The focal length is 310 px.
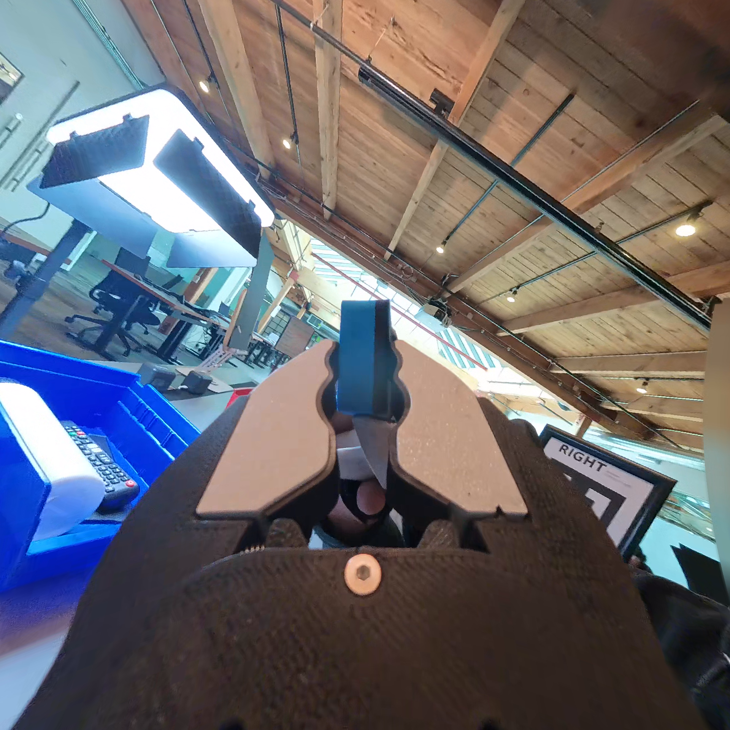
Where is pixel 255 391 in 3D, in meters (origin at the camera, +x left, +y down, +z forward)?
(0.034, 0.008, 0.095)

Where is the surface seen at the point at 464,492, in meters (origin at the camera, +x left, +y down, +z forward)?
(-0.022, 0.028, 0.067)

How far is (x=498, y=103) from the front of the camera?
236.4 cm

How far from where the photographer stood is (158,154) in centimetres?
34.4

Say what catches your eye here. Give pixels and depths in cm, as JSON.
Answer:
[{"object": "wooden beams", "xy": [327, 118], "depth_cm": 322.8}, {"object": "bright softbox lamp", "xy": [158, 165], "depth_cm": 34.4}, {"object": "blue-and-black block", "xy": [363, 359], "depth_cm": 12.3}]

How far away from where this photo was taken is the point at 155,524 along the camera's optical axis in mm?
60

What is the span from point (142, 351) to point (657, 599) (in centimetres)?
446.8

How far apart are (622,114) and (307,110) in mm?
3178

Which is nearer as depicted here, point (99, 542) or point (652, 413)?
point (99, 542)

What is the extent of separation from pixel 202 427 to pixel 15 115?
5464mm

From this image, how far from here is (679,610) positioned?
0.298m

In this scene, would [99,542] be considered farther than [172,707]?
Yes

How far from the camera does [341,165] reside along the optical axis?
418.4 centimetres

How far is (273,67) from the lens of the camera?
331.5 cm

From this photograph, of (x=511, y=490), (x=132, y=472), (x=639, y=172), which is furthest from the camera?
(x=639, y=172)

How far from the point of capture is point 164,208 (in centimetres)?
53.8

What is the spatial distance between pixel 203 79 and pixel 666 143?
5287 millimetres

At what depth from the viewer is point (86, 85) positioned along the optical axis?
3924mm
